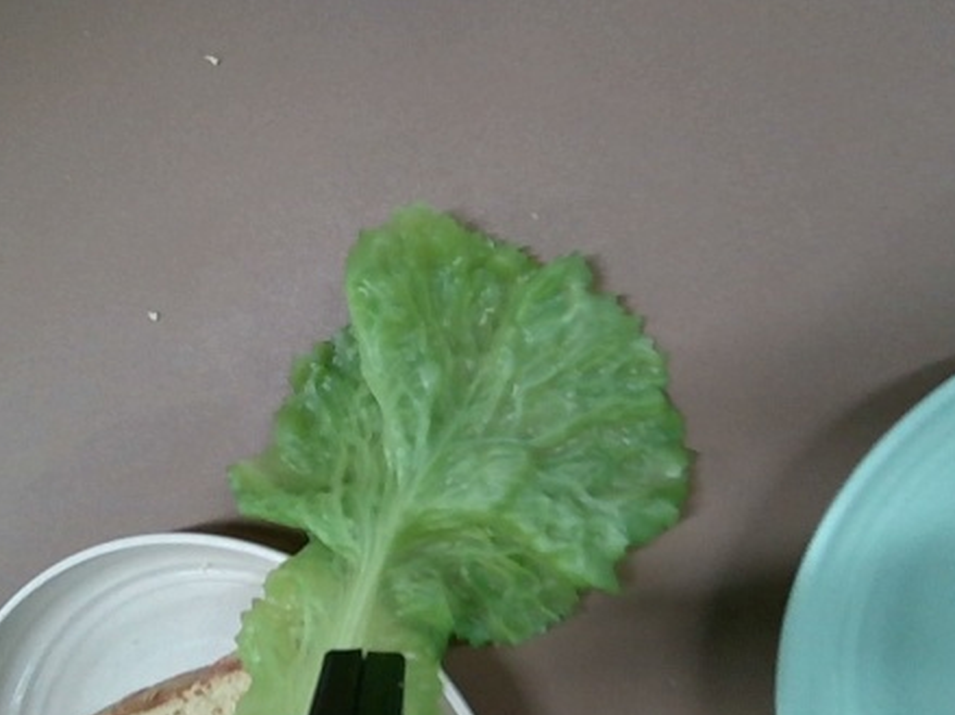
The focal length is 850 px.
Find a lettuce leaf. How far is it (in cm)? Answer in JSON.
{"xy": [460, 442], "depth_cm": 22.6}
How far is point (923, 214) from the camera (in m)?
0.215
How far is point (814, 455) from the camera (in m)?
0.225
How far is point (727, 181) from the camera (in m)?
0.227
